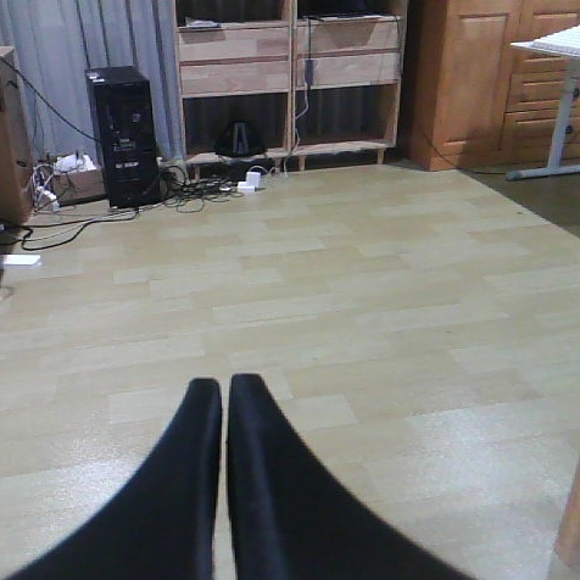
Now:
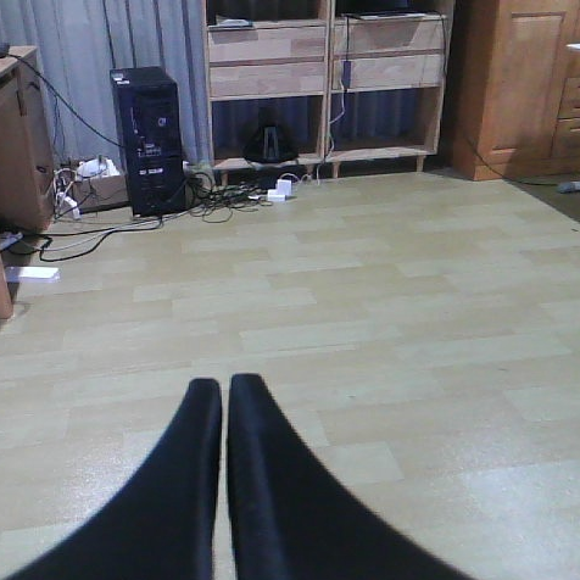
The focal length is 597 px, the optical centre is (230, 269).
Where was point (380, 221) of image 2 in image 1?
[343, 208]
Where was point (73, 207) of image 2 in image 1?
[52, 200]
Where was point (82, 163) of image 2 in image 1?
[60, 159]
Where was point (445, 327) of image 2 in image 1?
[398, 298]
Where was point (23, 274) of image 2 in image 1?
[7, 262]
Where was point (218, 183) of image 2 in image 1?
[191, 176]
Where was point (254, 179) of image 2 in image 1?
[224, 172]
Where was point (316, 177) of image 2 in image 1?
[283, 170]
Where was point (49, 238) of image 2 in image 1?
[30, 229]
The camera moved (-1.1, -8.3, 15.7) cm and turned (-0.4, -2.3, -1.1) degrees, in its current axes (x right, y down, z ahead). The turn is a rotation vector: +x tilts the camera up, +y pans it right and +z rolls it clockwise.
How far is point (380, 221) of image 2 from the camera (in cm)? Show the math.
Match in image 1: (343, 208)
Lens distortion: small
Without the rotation = (343, 208) rotated by (0.4, 2.3, 1.1) degrees = (369, 206)
Shift in y = 206 - 221 = -15 px
Pixels from centre = 206 - 269 = -63 px
Depth = (focal length * move down - pixels from centre * move ahead) / shift = (597 * (-8.3) - (-63) * 15.7) / (-15) = (-4955.1 - (-989.1)) / (-15) = -3966 / (-15) = 264.4 cm
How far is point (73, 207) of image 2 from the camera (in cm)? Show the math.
Match in image 1: (52, 200)
Lens distortion: small
Without the rotation = (52, 200) rotated by (0.4, 2.3, 1.1) degrees = (79, 193)
Shift in y = 193 - 207 = -14 px
Pixels from centre = 193 - 269 = -76 px
Depth = (focal length * move down - pixels from centre * move ahead) / shift = (597 * (-8.3) - (-76) * 15.7) / (-14) = (-4955.1 - (-1193.2)) / (-14) = -3761.9 / (-14) = 268.7 cm
